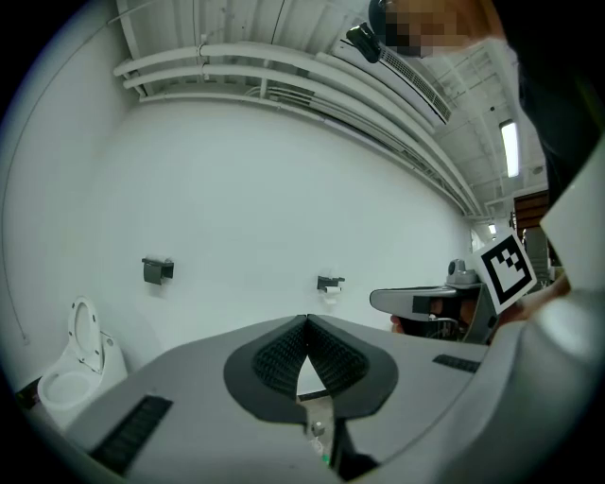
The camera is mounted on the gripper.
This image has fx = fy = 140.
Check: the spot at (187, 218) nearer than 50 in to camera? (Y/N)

Y

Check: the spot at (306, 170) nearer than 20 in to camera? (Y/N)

N

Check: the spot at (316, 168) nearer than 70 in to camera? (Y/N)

Y

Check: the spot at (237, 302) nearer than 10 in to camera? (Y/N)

N

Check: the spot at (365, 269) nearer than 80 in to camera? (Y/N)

Y

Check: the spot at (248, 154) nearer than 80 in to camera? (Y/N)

Y

